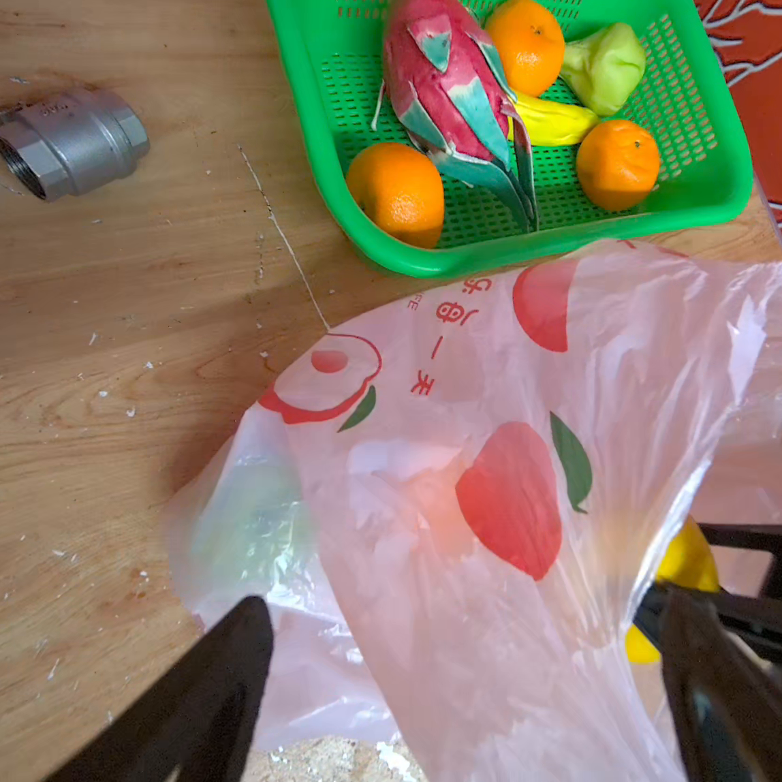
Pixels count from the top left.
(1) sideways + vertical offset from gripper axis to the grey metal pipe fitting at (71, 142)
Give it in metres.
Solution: Left: 0.212 metres and up: 0.075 metres
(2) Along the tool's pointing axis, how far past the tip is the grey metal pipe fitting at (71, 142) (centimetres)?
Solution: 21.0 centimetres
